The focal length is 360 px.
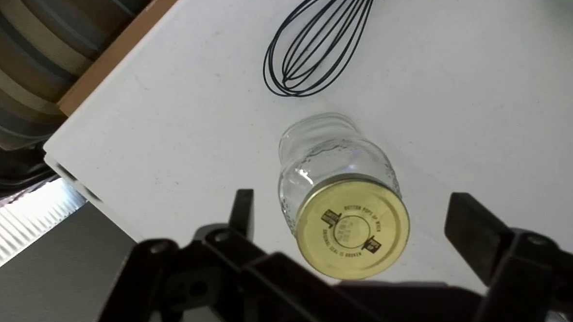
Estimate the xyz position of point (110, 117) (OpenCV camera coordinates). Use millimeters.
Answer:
(-182, -45, 370)

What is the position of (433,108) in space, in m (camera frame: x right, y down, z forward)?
(0.149, -0.054, 0.363)

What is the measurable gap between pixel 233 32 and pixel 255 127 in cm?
9.6

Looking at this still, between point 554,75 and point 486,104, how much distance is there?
68mm

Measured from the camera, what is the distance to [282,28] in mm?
327

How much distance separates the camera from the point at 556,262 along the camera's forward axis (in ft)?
0.349

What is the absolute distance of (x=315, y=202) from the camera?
0.666ft

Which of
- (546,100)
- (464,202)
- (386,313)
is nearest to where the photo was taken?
(386,313)

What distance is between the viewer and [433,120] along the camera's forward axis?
14.43 inches

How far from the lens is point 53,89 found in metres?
0.415

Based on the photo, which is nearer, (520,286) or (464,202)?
(520,286)

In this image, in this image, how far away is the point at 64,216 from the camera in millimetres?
916

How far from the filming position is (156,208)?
0.398 meters

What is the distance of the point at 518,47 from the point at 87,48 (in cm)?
45.1

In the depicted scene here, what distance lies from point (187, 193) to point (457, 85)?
302 mm

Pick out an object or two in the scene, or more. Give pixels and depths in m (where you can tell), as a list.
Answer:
- large white tray (194, 108): 0.366 m
- gold lid (353, 227): 0.203 m
- black whisk (321, 40): 0.343 m
- clear glass jar (333, 157)

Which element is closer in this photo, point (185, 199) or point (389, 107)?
point (389, 107)

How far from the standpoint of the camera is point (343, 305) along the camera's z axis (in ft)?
0.253
